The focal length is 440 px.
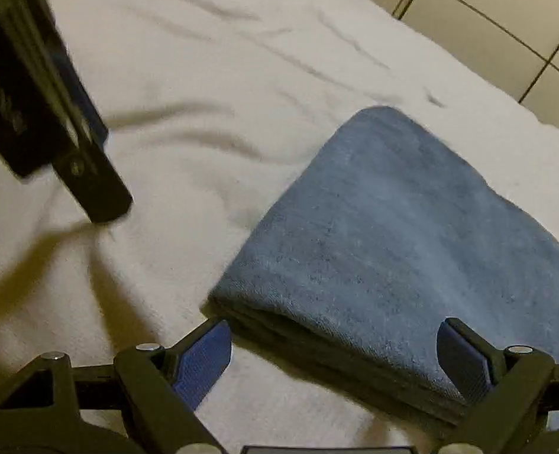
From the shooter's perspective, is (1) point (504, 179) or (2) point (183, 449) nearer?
(2) point (183, 449)

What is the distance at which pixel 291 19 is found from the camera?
518 millimetres

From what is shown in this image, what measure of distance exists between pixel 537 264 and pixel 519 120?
0.622m

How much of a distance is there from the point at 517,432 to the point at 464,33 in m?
2.213

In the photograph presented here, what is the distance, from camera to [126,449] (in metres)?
0.058

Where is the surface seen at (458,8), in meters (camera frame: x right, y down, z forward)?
(0.842, -1.079, 1.819)

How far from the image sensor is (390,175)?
262 millimetres

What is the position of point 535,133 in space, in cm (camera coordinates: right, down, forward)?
(49.3, -18.5, 73.4)

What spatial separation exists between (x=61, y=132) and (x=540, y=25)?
7.309ft

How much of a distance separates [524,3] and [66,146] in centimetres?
222.8

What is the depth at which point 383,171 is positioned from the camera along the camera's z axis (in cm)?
26.3

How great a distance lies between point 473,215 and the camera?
27.2cm

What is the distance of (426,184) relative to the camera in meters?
0.274

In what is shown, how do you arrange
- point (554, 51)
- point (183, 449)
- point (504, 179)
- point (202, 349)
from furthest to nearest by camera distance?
point (554, 51), point (504, 179), point (202, 349), point (183, 449)

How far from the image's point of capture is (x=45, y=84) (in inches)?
4.23

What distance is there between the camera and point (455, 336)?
11.0 cm

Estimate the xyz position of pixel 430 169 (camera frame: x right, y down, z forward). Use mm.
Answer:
(103, -40, 286)

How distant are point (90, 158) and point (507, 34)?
2181mm

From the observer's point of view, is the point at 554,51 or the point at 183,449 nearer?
the point at 183,449

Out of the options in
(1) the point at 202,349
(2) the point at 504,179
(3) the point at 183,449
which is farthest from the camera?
(2) the point at 504,179

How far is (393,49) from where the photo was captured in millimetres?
659

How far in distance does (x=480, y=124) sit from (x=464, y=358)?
57.7cm

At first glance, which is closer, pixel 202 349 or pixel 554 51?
pixel 202 349
